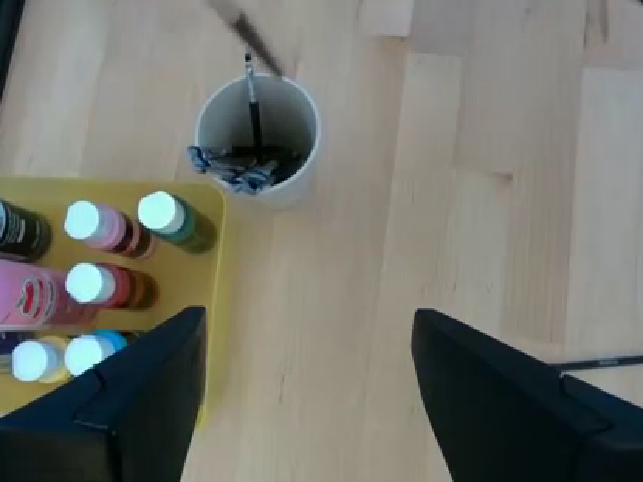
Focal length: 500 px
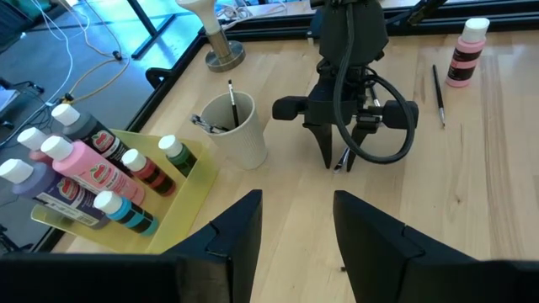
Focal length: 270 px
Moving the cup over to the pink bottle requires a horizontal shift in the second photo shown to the left.
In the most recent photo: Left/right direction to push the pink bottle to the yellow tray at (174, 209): right.
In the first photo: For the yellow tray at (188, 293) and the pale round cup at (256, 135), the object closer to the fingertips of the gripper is the pale round cup.
